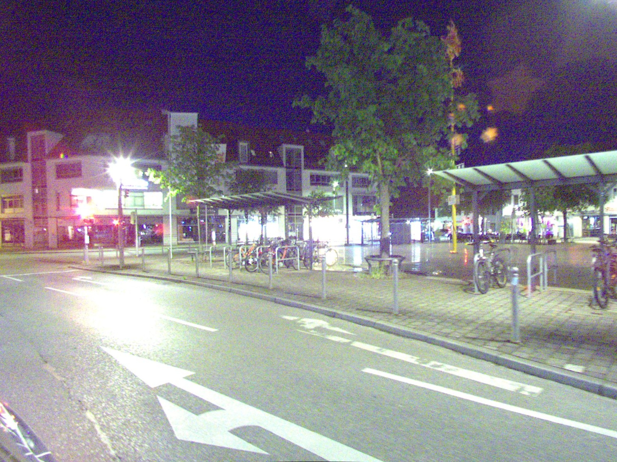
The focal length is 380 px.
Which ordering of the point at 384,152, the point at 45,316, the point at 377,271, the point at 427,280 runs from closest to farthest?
the point at 45,316 → the point at 427,280 → the point at 384,152 → the point at 377,271

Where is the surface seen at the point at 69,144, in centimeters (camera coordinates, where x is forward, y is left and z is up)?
(4756, 2911, 1029)

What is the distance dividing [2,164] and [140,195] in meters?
17.8

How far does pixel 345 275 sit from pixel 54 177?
46.0 meters

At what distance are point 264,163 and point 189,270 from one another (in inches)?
1568

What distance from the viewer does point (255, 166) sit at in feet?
172

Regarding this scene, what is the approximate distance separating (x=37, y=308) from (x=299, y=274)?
6.70 m

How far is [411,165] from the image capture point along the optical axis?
1078 centimetres

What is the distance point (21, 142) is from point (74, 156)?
10622mm

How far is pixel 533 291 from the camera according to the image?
707cm

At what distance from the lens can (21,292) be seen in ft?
36.4

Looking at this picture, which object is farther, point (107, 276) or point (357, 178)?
point (357, 178)

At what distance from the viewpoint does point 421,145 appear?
1074cm

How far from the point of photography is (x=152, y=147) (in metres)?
47.4

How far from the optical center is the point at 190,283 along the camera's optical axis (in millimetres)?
11589

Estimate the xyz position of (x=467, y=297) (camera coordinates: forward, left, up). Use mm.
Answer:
(7388, -3090, -1257)

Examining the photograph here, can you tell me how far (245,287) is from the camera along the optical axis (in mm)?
10011

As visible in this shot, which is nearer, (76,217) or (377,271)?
(377,271)

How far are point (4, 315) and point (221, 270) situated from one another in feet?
24.9

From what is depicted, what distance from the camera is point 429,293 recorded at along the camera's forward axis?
797 cm

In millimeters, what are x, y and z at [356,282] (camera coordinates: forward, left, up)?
(10042, -1257, -1299)

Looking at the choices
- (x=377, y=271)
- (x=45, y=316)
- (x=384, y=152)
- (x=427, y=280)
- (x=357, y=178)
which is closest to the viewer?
(x=45, y=316)

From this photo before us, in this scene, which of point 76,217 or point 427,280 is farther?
point 76,217
